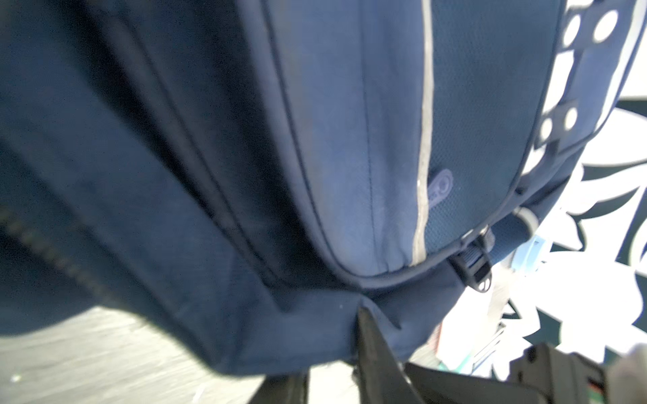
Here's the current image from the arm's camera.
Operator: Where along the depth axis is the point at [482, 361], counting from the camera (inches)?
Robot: Estimated at 23.2 in.
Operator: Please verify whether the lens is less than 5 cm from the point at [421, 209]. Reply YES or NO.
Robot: NO
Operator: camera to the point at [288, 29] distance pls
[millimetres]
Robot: Around 46 mm.
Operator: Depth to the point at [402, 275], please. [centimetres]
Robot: 11.0 cm or so.
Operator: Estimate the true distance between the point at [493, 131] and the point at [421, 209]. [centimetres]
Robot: 5.6 cm or so.
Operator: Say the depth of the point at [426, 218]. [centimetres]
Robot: Roughly 10.4 cm.
